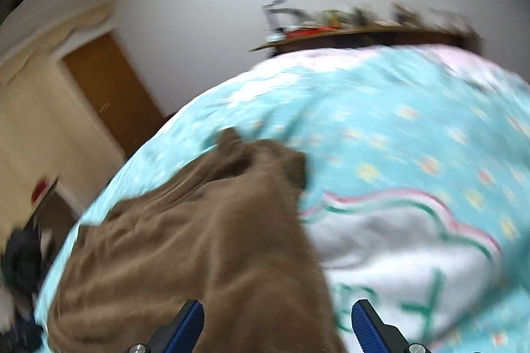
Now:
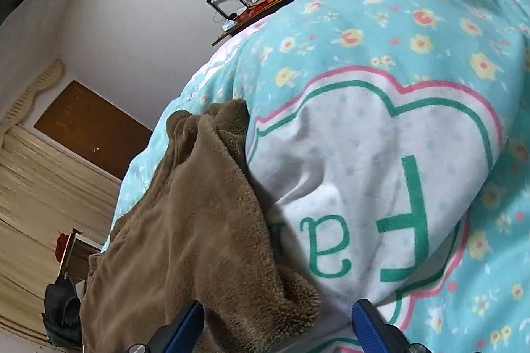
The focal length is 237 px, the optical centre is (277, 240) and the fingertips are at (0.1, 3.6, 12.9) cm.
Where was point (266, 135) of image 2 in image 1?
[335, 213]
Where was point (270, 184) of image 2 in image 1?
[323, 250]
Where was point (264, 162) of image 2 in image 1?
[327, 234]
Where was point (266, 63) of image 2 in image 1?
[349, 146]
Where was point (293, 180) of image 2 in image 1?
[341, 254]
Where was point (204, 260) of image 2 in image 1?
[261, 298]
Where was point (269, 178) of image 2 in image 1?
[324, 246]
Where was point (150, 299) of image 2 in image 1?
[172, 307]
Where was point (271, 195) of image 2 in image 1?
[320, 258]
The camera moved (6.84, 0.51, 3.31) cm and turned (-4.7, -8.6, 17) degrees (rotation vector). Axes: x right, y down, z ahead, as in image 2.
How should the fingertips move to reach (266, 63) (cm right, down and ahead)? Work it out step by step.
In image 1: (349, 146)
Lens distortion: too large to triangulate
Depth ≈ 12.2 cm
Right of the camera ≈ -0.7 cm
Down from the camera ≈ -11.4 cm
Offset = (right, down, depth) − fingertips = (-0.7, -11.4, 12.2) − (0.1, 3.6, 12.9) = (-0.8, -15.0, -0.7) cm
Between the fingers? no
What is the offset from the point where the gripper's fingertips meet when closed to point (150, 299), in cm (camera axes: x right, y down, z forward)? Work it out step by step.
In image 1: (172, 307)
Lens distortion: too large to triangulate
Depth ≈ 19.9 cm
Right of the camera ≈ -12.1 cm
Down from the camera ≈ 5.6 cm
Offset = (right, down, depth) − fingertips = (-12.1, 5.6, 19.9) − (0.1, 3.6, 12.9) = (-12.2, 2.0, 7.0) cm
Between the fingers? no
